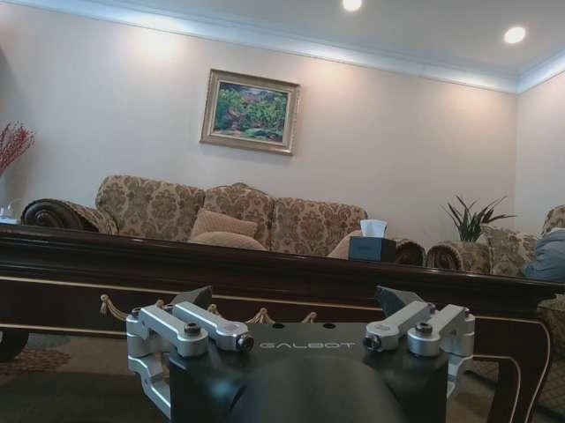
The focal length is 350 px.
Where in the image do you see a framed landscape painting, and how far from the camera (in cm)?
(249, 111), 299.6 cm

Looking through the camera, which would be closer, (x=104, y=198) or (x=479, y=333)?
(x=479, y=333)

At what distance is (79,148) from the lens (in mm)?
2767

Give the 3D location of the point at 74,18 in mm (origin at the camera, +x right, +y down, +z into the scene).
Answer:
(-1707, -1648, 2872)

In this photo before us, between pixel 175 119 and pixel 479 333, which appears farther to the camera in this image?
pixel 175 119

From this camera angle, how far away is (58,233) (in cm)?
66.9

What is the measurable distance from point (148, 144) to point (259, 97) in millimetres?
1027

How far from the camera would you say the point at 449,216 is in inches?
124.06

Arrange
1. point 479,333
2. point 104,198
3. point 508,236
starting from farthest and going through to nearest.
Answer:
point 104,198 → point 508,236 → point 479,333

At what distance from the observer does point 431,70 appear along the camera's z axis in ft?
10.82

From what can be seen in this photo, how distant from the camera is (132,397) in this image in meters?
1.11

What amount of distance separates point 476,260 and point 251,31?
262.2 centimetres

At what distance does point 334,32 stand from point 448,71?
47.01 inches

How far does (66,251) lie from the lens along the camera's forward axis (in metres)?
0.69

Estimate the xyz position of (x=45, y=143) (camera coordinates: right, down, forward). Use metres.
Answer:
(-1.854, -0.571, 2.731)

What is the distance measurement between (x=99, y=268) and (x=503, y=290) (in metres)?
0.91

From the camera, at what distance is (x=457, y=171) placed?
3221mm

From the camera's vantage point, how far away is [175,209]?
2523 millimetres
